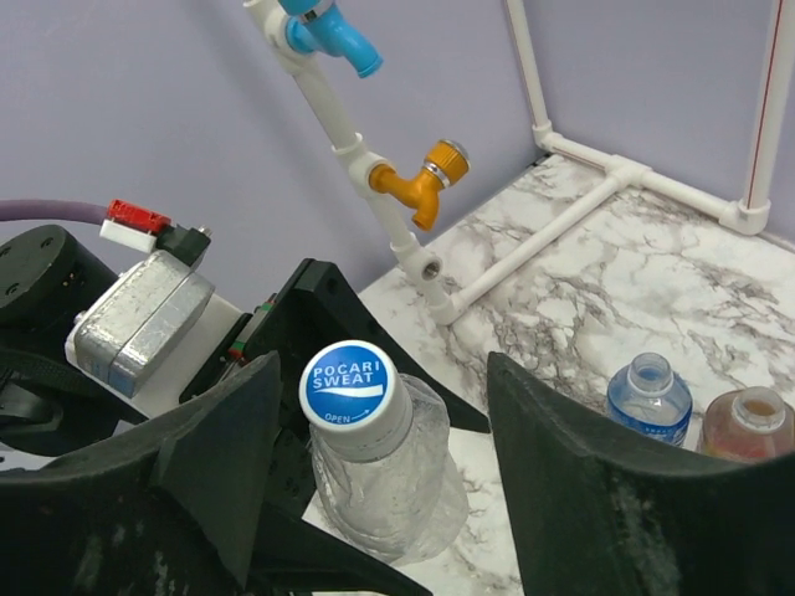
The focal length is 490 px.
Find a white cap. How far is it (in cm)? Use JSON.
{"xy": [354, 397], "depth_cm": 14.4}
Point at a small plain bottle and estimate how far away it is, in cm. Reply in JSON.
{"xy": [749, 422], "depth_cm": 34.2}
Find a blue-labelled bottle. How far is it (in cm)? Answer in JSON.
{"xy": [650, 400], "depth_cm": 36.5}
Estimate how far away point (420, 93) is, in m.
0.73
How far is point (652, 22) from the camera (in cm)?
57.2
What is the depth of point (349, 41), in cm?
32.1
